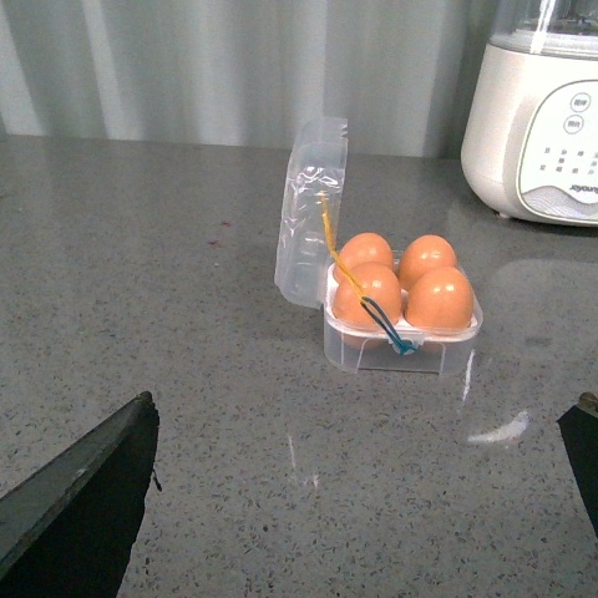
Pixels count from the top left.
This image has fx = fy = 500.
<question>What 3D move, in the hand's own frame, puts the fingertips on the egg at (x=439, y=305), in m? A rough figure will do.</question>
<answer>It's 0.07 meters right, 0.08 meters down and 0.18 meters forward.</answer>
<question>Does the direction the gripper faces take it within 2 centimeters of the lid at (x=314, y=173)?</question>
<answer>Yes</answer>
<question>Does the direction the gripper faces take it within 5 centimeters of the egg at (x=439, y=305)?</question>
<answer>No</answer>
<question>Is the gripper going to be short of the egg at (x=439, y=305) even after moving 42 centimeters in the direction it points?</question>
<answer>No</answer>
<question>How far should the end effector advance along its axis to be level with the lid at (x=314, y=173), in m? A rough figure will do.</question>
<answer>0.18 meters more.</answer>
